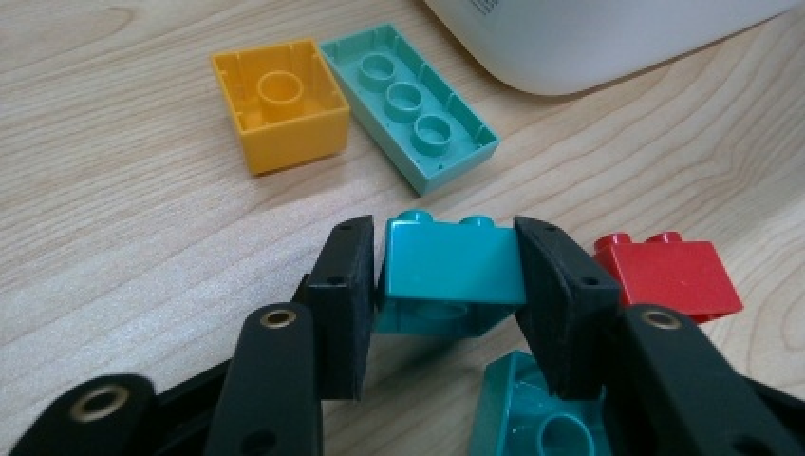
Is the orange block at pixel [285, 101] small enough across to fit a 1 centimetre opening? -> no
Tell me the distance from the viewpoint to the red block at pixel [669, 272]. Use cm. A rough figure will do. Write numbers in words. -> ten centimetres
